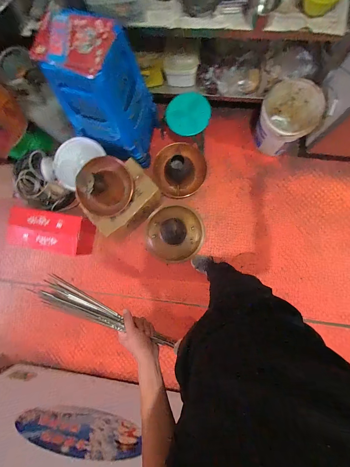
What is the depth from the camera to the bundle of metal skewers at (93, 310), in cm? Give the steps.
Opposite edges: (47, 279), (172, 348)
Actual span across the view ≈ 36.5 cm
Span in the image = √((172 − 47)² + (348 − 279)²) = 143 px
Focal length ≈ 220 px
Distance from the camera = focal length × actual span / span in the image = 220 × 36.5 / 143 = 56.2 cm
